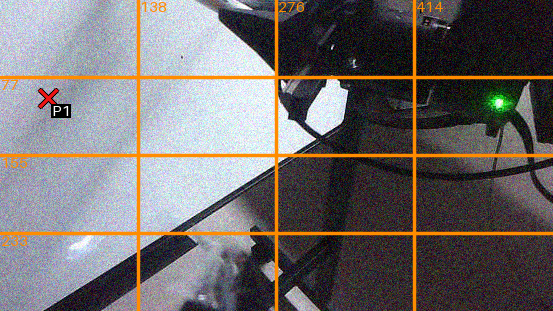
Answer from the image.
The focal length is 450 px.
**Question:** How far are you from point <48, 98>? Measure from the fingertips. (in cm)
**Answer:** Approx. 32.9 centimetres.

